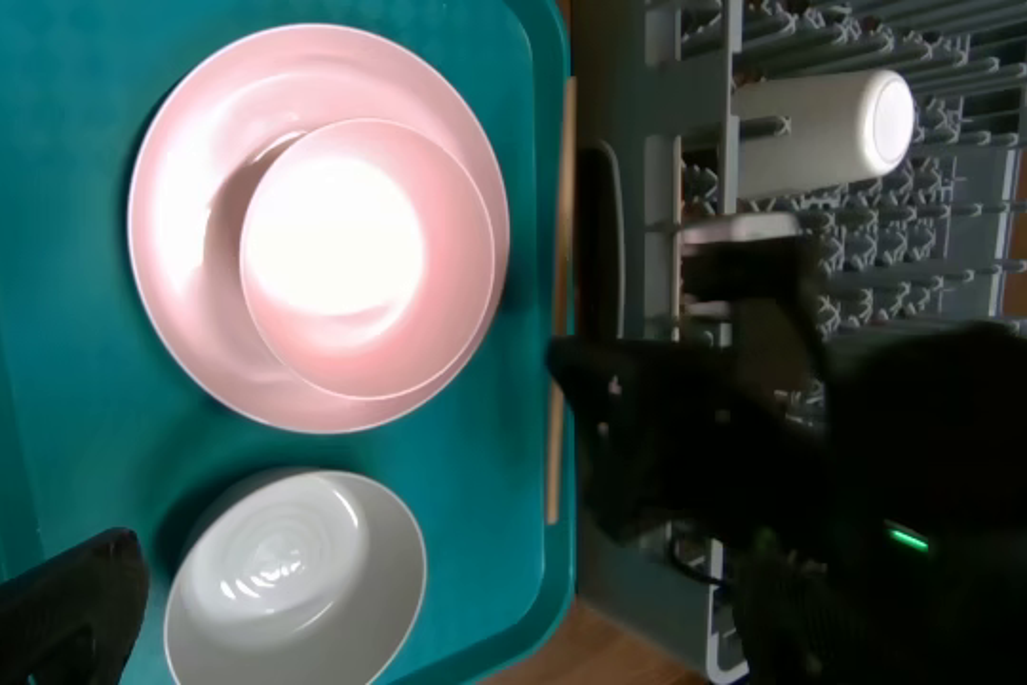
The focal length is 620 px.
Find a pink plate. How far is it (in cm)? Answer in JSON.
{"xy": [295, 78], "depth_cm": 27.9}
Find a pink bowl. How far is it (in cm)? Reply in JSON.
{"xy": [368, 250], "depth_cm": 31.0}
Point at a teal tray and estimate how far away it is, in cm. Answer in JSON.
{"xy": [33, 78], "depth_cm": 23.7}
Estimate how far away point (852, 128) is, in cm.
33.8
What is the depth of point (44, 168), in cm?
24.2
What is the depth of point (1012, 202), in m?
0.603
